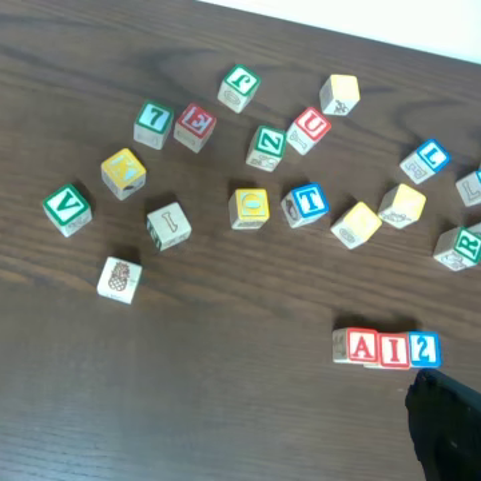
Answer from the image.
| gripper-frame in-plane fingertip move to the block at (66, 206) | 0.11 meters left and 0.07 meters down. |
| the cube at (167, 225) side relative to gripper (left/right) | Left. |
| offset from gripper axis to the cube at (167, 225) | 0.02 meters left and 0.08 meters down. |
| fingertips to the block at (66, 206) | 0.31 meters. |
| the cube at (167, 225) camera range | 0.38 meters. |
